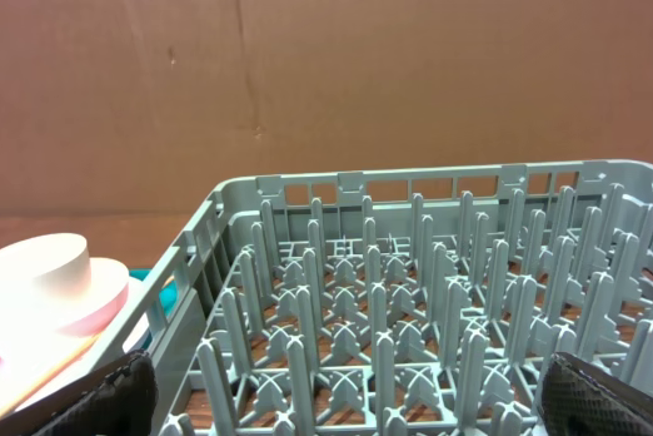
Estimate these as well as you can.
| required lateral move for the chopstick near (x=53, y=373) | left |
| gripper-frame up/down to the chopstick near (x=53, y=373) (centimeters; use signs: + is up) | -16 |
| jaw tips to the chopstick near (x=53, y=373) forward along the gripper's pointing direction (centimeters) | 16 |
